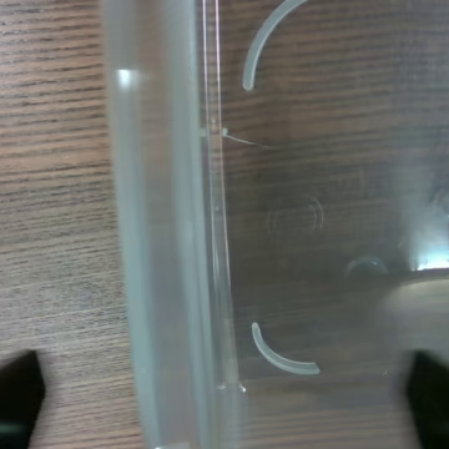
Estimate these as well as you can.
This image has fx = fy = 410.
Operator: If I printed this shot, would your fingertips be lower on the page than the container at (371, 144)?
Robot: Yes.
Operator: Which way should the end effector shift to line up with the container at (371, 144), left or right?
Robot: The container at (371, 144) is positioned to the gripper's right.
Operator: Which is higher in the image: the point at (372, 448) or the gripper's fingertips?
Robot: In the image, the gripper's fingertips appear higher than the point at (372, 448).
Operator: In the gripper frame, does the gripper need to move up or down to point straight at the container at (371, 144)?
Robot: For pointing at the container at (371, 144), the required vertical shift in the tool frame is up.
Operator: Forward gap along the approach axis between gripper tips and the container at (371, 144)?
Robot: The approach depth from the fingertips to the container at (371, 144) is about 0.064 m.
